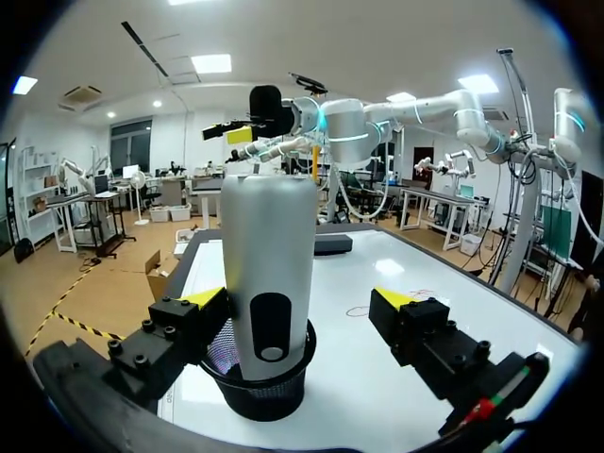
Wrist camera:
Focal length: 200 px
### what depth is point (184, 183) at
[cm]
350.2 cm

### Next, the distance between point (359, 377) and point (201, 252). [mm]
424 mm

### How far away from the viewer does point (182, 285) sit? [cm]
30.3 cm

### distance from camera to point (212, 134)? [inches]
13.2 in

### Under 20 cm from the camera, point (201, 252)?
no

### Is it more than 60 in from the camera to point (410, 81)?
yes

